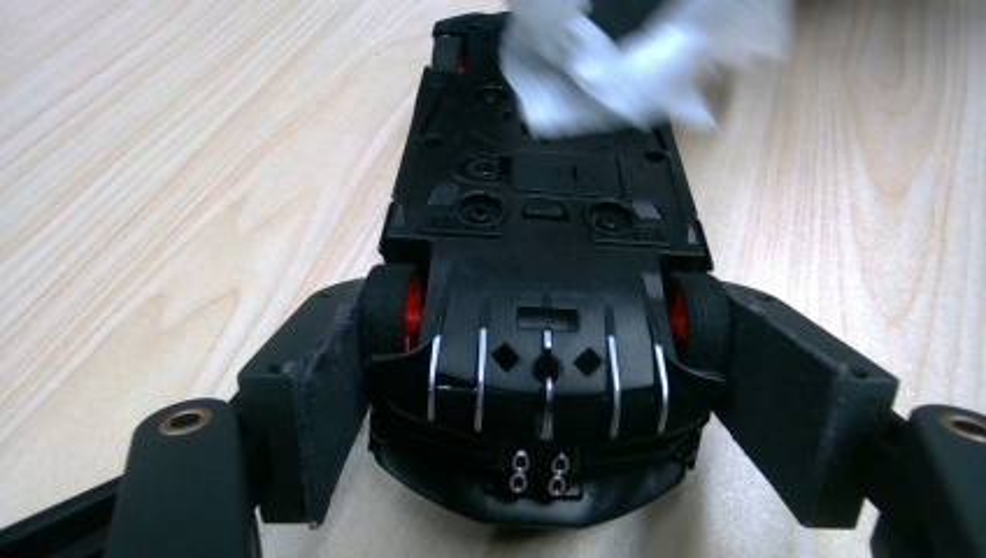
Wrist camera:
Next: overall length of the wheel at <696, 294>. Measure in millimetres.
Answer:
It measures roughly 16 millimetres.
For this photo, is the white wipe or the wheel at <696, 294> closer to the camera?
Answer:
The wheel, I think.
